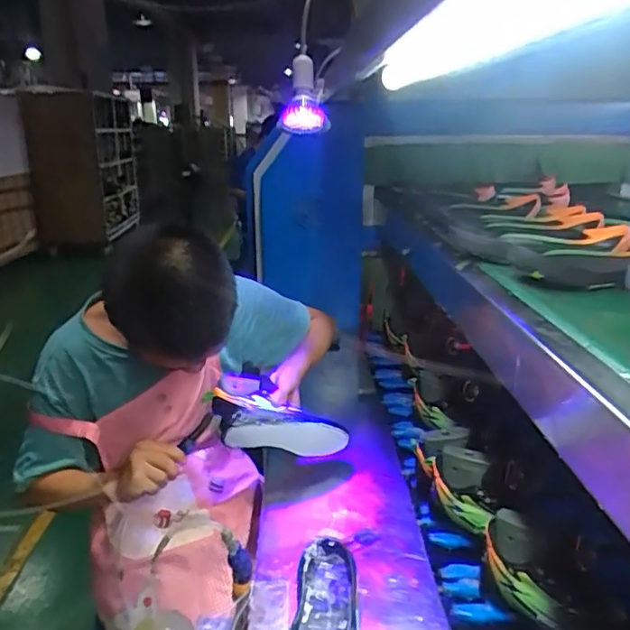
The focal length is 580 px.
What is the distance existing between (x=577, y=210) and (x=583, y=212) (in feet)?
0.16

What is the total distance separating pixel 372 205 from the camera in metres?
1.65

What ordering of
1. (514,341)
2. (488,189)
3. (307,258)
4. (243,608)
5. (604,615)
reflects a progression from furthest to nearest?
(307,258) → (488,189) → (243,608) → (604,615) → (514,341)

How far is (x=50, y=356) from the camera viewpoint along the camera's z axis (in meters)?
0.94

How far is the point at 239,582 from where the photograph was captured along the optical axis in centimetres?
74.1

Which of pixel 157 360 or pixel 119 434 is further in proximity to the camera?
pixel 119 434

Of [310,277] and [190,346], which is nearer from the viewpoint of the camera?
[190,346]

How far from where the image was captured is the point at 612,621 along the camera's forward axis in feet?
2.23

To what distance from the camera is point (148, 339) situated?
0.81 m

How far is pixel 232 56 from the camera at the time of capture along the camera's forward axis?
124.2cm

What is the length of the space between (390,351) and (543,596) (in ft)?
2.96

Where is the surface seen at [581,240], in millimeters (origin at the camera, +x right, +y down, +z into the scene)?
(413, -115, 890)

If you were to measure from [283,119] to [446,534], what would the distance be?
2.408 ft

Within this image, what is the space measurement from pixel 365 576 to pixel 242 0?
102.4 centimetres

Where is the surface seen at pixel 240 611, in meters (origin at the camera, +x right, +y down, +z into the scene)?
(-0.099, 0.393, 0.762)

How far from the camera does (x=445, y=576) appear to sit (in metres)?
0.84

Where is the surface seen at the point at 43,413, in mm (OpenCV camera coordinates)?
(-452, 165, 959)

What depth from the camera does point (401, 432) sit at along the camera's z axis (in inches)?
47.94

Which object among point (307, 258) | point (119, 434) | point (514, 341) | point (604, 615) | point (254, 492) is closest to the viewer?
point (514, 341)

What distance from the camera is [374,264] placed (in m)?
1.73

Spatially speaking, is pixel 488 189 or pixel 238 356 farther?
pixel 488 189

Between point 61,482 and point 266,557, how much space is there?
390 millimetres

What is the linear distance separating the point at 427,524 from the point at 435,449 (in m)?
0.12
